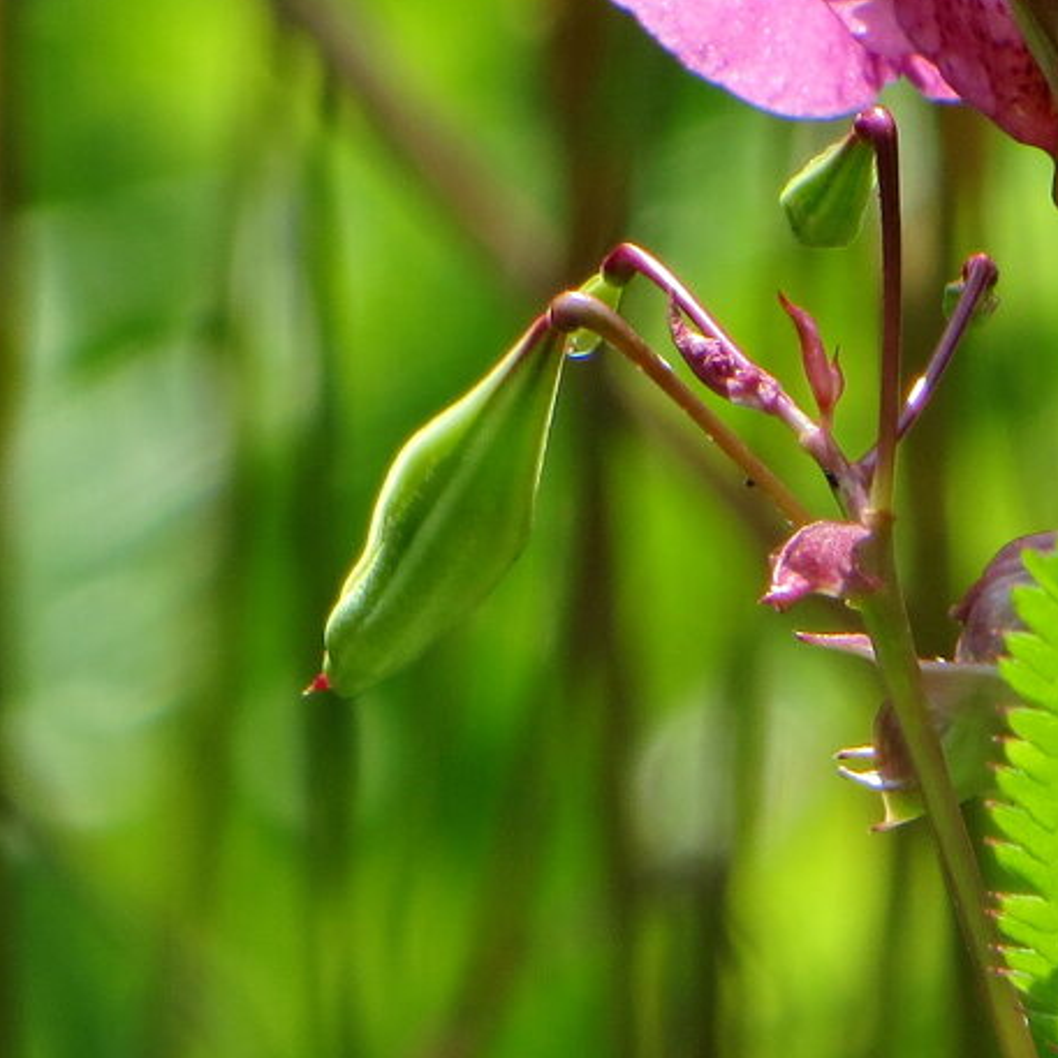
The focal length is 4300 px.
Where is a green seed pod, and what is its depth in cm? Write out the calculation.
Pixel: (445, 519)
Edge pixels: (343, 693), (559, 332)
Size in the image = sqrt((559 - 343)^2 + (693 - 332)^2) = 421 px
Actual size: about 1.7 cm
Distance = focal length * actual size / size in the image = 4300 * 1.7 / 421 = 17.4 cm
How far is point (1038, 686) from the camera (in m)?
0.17
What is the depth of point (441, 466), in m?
0.17
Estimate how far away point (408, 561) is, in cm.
17.2
